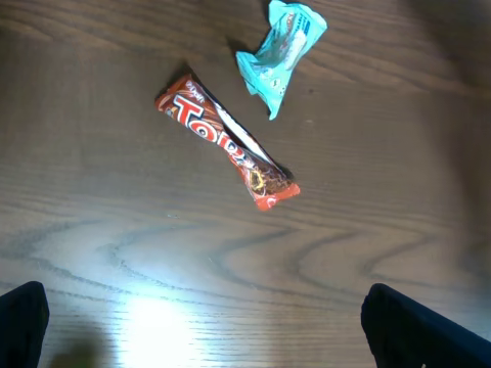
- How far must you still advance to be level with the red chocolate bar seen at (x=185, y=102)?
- 256 millimeters
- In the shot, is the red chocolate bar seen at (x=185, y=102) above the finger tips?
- yes
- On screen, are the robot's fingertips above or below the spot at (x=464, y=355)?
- above
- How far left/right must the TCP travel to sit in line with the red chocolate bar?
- left: 17 millimeters
